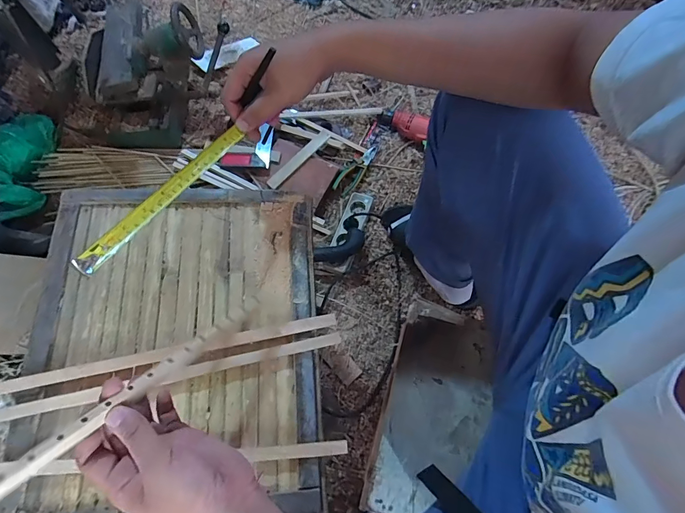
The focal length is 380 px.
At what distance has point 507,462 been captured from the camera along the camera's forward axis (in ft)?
1.42

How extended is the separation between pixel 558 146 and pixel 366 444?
2.091 feet

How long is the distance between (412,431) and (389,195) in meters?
0.55

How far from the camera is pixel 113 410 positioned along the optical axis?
0.30m

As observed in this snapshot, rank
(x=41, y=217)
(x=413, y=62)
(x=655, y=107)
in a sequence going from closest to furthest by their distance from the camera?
1. (x=655, y=107)
2. (x=413, y=62)
3. (x=41, y=217)

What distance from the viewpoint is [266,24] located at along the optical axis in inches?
45.61

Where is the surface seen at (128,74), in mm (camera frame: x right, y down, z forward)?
(-480, -409, 791)

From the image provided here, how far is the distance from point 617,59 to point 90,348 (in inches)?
23.13

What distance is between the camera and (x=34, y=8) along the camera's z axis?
0.96 m

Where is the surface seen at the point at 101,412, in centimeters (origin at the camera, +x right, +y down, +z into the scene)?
(-19.1, 12.3, 29.4)

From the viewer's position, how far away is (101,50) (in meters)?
0.81

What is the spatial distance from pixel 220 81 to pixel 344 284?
2.189 ft

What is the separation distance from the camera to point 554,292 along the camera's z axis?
443 millimetres

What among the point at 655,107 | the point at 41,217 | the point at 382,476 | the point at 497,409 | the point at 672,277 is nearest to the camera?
the point at 672,277

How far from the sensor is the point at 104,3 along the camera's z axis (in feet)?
3.61

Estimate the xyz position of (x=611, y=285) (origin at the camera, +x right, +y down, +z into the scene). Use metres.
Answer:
(0.200, 0.020, 0.296)

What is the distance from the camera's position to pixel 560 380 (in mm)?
303

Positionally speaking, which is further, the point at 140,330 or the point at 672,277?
the point at 140,330

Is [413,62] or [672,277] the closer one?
[672,277]

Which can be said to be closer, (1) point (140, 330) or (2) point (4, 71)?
(1) point (140, 330)

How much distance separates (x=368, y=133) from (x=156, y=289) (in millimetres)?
717

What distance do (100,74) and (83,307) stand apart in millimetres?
634

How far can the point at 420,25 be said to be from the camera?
0.36m
